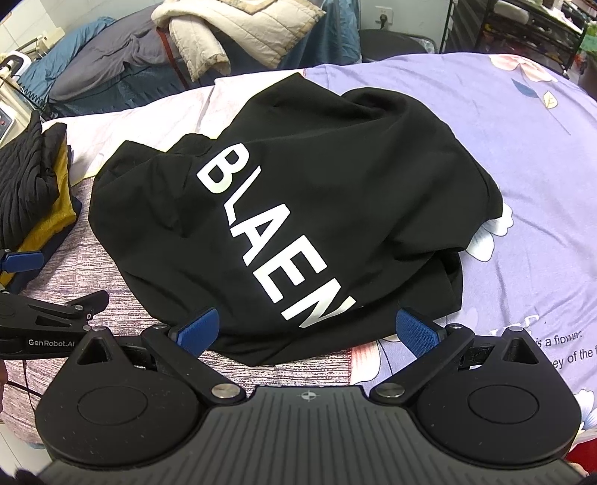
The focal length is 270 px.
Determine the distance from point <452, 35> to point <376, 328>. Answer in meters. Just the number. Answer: 1.07
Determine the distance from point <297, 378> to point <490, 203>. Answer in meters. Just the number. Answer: 0.32
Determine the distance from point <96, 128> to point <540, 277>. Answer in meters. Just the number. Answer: 0.98
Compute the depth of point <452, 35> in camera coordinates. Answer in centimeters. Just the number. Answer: 71
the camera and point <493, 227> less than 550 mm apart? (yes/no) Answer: Yes
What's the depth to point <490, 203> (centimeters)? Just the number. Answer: 30
